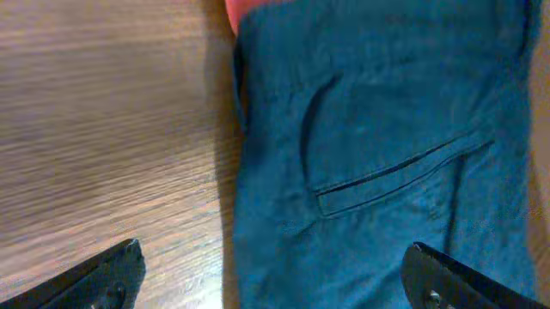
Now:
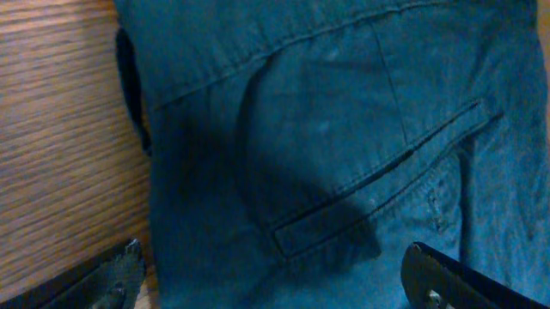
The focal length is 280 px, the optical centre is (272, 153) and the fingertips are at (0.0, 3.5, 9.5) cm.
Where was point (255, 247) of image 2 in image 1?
[303, 205]
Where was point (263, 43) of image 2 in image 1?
[331, 67]
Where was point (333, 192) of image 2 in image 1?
[362, 176]
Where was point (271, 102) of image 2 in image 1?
[329, 108]
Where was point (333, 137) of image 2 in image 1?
[365, 138]
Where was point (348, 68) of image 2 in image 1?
[383, 92]
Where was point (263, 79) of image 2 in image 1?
[327, 92]
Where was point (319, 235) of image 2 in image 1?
[348, 204]
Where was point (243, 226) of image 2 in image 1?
[298, 189]
